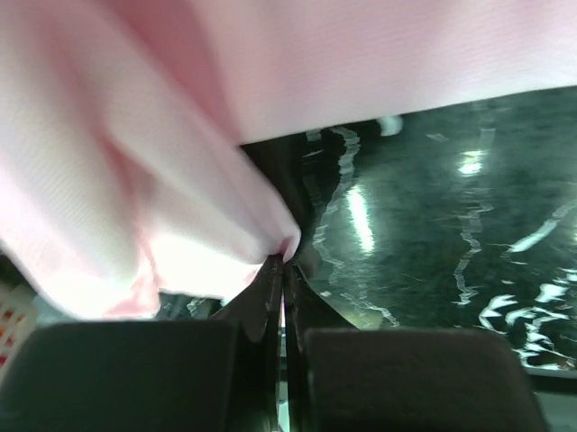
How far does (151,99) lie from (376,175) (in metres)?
0.069

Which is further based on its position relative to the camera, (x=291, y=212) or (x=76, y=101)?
(x=291, y=212)

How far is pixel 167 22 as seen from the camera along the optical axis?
0.083 meters

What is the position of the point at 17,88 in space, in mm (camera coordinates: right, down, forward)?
(-68, -33, 87)

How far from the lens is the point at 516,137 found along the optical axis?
0.089 meters

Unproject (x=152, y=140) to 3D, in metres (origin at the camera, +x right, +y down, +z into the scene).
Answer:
(-0.041, -0.023, 0.104)

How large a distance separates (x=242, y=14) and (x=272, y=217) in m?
0.066

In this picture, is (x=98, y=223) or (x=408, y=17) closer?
(x=408, y=17)

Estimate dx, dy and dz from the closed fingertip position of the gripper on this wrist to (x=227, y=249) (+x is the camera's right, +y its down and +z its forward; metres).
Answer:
(-0.023, -0.007, -0.009)

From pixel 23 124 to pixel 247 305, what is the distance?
76 millimetres

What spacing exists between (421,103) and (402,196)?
0.034 meters

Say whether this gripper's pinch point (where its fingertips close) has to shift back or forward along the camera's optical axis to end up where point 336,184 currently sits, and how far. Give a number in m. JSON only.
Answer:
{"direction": "back", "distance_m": 0.034}

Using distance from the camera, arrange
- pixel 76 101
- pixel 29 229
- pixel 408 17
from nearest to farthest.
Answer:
pixel 408 17, pixel 76 101, pixel 29 229

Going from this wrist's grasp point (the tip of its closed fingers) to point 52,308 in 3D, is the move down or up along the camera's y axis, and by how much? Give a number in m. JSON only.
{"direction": "down", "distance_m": 0.051}

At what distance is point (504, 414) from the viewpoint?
0.030 metres

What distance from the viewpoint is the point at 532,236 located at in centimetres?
11.5

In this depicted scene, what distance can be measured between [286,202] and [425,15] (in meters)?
0.072

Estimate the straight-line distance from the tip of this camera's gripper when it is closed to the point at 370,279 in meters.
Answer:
0.039

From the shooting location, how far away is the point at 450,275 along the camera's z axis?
14.2 cm

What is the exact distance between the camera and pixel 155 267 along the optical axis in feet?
0.524

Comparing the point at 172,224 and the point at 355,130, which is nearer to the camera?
the point at 355,130

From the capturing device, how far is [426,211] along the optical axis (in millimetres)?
116

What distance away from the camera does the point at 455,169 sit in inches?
3.96

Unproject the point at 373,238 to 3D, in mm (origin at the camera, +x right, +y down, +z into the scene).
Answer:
(32, 7, 132)

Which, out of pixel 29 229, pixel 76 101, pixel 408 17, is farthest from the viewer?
pixel 29 229

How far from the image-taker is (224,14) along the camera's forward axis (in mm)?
79

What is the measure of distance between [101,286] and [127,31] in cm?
9.6
